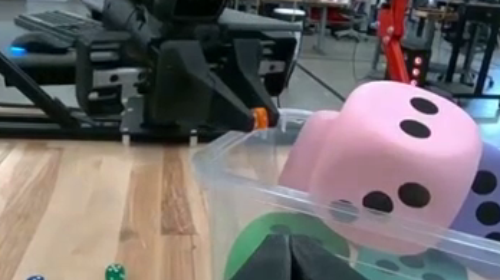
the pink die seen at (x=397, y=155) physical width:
8.3 centimetres
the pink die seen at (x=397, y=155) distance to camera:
24.8 centimetres
